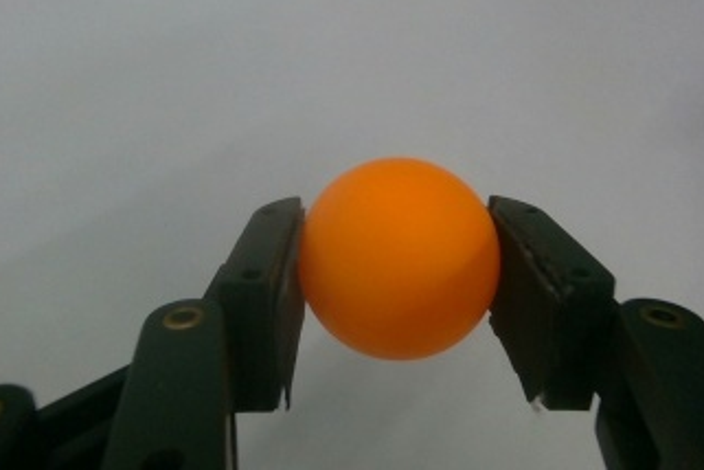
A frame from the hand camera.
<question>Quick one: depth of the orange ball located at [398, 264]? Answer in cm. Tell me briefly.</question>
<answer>The distance between the lens and the orange ball located at [398, 264] is 7.7 centimeters.</answer>
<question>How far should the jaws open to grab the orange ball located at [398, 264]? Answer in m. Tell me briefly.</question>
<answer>Measured across, the orange ball located at [398, 264] comes to 0.036 meters.</answer>
